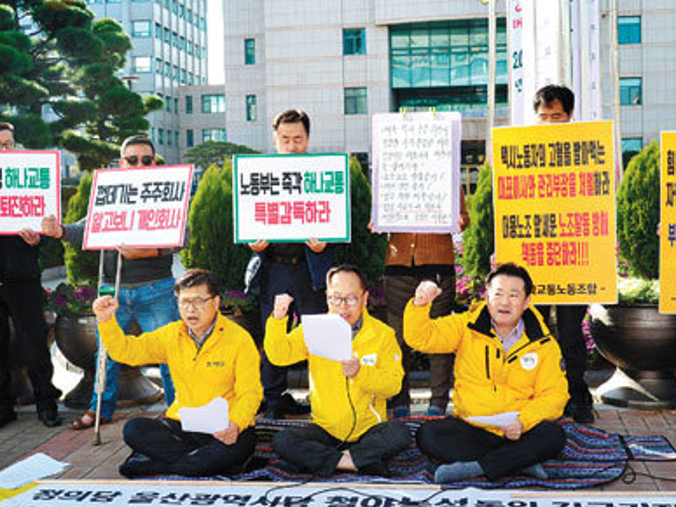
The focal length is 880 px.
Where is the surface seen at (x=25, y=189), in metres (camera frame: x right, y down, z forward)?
(-2.22, -0.45, 6.23)

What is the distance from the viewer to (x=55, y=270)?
2033 centimetres

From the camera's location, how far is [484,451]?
4885mm

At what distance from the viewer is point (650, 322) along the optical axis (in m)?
6.35

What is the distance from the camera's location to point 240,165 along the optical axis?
6.01 meters

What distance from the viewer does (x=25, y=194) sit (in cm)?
622

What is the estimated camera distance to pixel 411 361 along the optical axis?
735cm

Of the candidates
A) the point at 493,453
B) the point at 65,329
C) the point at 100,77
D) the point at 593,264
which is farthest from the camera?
the point at 100,77

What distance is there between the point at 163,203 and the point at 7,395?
77.8 inches

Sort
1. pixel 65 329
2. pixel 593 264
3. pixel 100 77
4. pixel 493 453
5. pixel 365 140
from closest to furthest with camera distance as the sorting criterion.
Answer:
1. pixel 493 453
2. pixel 593 264
3. pixel 65 329
4. pixel 100 77
5. pixel 365 140

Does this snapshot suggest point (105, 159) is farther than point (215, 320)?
Yes

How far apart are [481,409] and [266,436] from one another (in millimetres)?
1448

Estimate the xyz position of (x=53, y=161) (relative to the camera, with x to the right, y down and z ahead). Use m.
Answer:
(-2.04, -0.66, 6.31)

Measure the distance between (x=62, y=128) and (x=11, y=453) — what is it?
2832cm

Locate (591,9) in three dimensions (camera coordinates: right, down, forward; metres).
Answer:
(2.76, -2.66, 9.71)

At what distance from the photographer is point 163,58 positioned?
253 feet

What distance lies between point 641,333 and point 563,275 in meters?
0.93

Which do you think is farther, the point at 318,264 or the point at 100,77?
the point at 100,77

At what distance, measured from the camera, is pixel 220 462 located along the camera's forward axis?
490cm

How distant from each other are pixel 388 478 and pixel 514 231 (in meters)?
2.01

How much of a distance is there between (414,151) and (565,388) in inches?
78.2

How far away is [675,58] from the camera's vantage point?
37.3m
